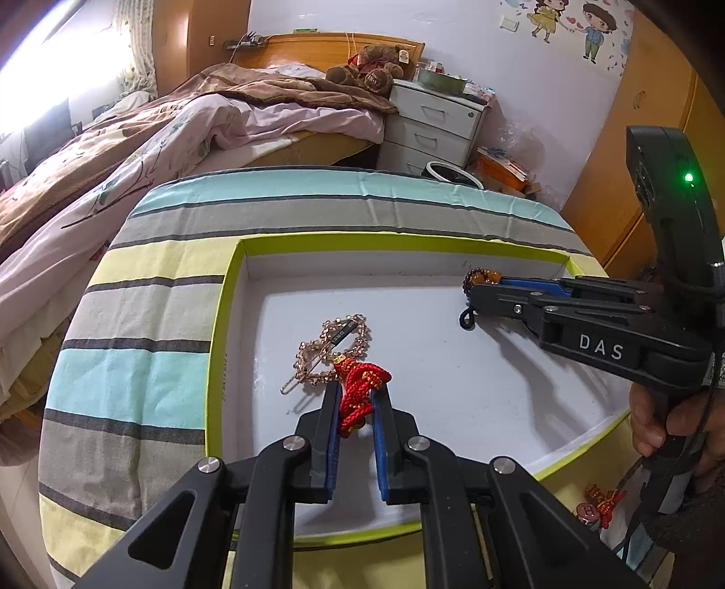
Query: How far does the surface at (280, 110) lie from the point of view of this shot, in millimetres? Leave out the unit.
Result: 655
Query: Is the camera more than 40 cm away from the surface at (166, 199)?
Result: No
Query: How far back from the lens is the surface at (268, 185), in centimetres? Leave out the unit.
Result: 24.1
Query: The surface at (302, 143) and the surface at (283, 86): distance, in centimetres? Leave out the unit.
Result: 45.9
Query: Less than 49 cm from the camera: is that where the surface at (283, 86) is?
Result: No
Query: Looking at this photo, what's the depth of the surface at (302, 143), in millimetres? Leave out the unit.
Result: 721
